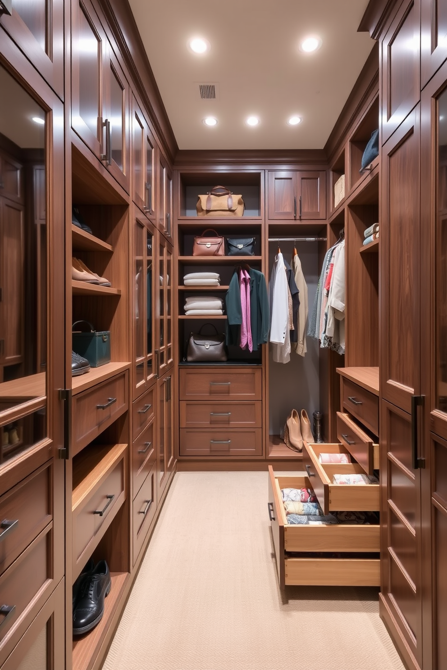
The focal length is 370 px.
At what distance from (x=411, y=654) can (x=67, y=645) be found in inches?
44.2

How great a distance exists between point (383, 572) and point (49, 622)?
1299mm

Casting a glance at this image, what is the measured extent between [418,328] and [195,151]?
2.56 m

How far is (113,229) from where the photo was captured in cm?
178

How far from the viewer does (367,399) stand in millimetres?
1837

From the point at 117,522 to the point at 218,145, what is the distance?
108 inches

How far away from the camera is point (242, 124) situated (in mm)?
2684

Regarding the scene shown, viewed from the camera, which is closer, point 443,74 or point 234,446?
point 443,74

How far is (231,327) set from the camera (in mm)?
3207

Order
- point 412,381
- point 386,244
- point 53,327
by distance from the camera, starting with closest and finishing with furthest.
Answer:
1. point 53,327
2. point 412,381
3. point 386,244

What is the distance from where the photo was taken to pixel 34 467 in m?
0.90

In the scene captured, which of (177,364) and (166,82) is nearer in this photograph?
(166,82)

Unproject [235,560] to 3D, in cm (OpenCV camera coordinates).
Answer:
(6, 119, 197)

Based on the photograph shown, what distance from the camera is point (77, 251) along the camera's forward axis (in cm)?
178

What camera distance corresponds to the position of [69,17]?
1.10 meters

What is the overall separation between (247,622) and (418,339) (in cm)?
134

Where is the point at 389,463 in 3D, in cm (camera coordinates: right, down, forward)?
(66, 52, 150)

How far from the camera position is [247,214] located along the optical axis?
11.5 feet

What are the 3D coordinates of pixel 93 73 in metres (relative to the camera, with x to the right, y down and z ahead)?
(-0.47, -0.95, 1.36)

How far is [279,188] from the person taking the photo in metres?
3.17

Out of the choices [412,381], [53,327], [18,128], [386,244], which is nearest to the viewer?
[18,128]

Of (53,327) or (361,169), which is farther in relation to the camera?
(361,169)

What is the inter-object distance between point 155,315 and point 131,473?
3.11ft
